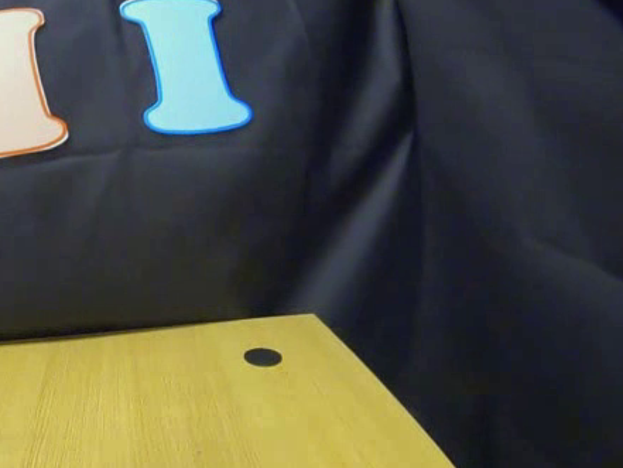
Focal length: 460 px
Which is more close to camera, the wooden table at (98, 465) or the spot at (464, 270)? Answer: wooden table at (98, 465)
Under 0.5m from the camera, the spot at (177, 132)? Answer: No
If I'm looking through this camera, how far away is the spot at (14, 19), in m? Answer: 0.546
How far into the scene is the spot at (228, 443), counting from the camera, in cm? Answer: 43.1
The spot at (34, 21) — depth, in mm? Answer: 562
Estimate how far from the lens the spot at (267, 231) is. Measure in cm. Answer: 75.8
